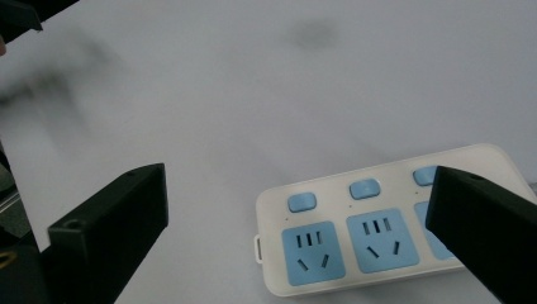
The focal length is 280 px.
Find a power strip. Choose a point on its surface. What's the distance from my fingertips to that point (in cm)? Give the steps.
Where the fingertips would meet: pixel (289, 167), depth ≈ 11.2 cm
Power strip: pixel (343, 237), depth ≈ 16.8 cm
Forward = object depth − fingertip depth = 16.8 − 11.2 = 5.6 cm
Right of the fingertips ≈ 3.7 cm
Down from the fingertips ≈ 4.6 cm
Distance = √(forward² + right² + down²) = √(5.6² + 3.7² + 4.6²) = 8.1 cm
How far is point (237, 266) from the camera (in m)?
0.202
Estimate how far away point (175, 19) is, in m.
0.384
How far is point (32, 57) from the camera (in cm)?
42.2
